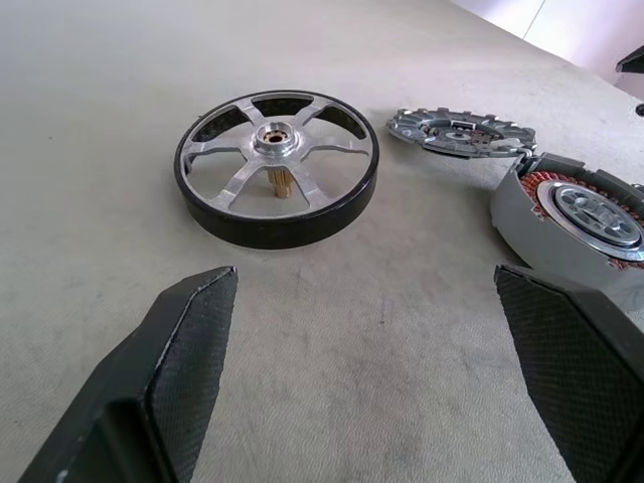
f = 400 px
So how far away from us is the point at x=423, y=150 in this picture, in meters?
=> The depth is 0.243 meters.
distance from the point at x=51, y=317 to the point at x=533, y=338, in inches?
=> roughly 5.5 inches
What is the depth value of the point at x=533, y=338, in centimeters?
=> It's 8.4 centimeters away.
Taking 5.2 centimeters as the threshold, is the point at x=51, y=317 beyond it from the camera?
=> Yep
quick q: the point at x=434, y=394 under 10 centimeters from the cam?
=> Nope
